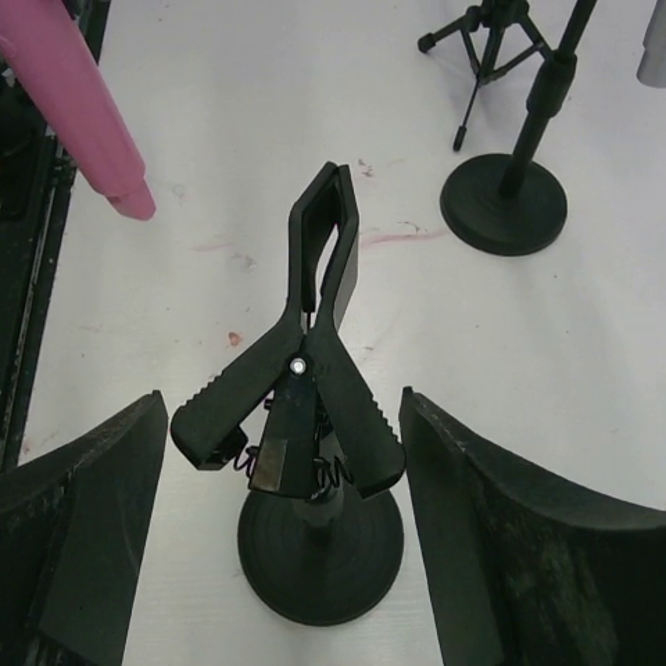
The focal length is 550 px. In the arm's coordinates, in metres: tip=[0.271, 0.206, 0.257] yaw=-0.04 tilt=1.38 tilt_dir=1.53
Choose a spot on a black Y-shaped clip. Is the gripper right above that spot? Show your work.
Black Y-shaped clip: pixel (299, 361)
Going straight down, the gripper lands at: (282, 408)
Error right in the picture: about 0.005 m
Error up in the picture: about -0.002 m
Picture right, in the arm's axes = (cos(yaw), sin(yaw)) = (cos(-0.04), sin(-0.04)) = (0.999, -0.040)
Picture up, in the arm's axes = (-sin(yaw), cos(yaw)) = (0.040, 0.999)
Move = error right * picture right + error up * picture up = 0.005 * (0.999, -0.040) + (-0.002) * (0.040, 0.999) = (0.005, -0.002) m
New position = tip + move = (0.271, 0.206) + (0.005, -0.002) = (0.276, 0.204) m
Length of the move = sqrt(0.005^2 + (-0.002)^2) = 0.005 m
Lined up (within 0.02 m)? 0.005 < 0.02, so yes
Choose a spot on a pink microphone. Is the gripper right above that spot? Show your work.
Pink microphone: pixel (33, 33)
Going straight down, the gripper lands at: (282, 408)
Error right in the picture: about -0.098 m
Error up in the picture: about 0.151 m
Picture right, in the arm's axes = (cos(yaw), sin(yaw)) = (cos(-0.04), sin(-0.04)) = (0.999, -0.040)
Picture up, in the arm's axes = (-sin(yaw), cos(yaw)) = (0.040, 0.999)
Move = error right * picture right + error up * picture up = -0.098 * (0.999, -0.040) + 0.151 * (0.040, 0.999) = (-0.092, 0.155) m
New position = tip + move = (0.271, 0.206) + (-0.092, 0.155) = (0.179, 0.361) m
Length of the move = sqrt((-0.092)^2 + 0.155^2) = 0.180 m
Lined up (within 0.02 m)? 0.180 >= 0.02, so no
